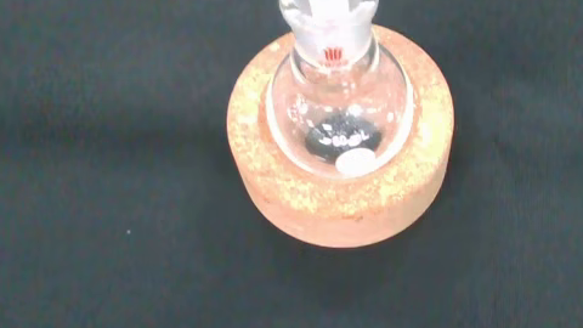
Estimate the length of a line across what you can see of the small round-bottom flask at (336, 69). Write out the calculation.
Real span ≈ 4.1 cm
Edges: (273, 79), (397, 61)
Span in pixels = √((397 - 273)² + (79 - 61)²) = 125 px
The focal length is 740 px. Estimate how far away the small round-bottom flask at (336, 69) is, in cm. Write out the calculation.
Depth = focal length × real span / span in pixels = 740 × 4.1 / 125 = 24.3 cm
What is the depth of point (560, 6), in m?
0.30
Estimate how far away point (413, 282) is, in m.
0.26
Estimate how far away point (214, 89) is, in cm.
29.5
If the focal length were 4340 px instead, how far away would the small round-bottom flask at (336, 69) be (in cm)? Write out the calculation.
Depth = focal length × real span / span in pixels = 4340 × 4.1 / 125 = 142.4 cm
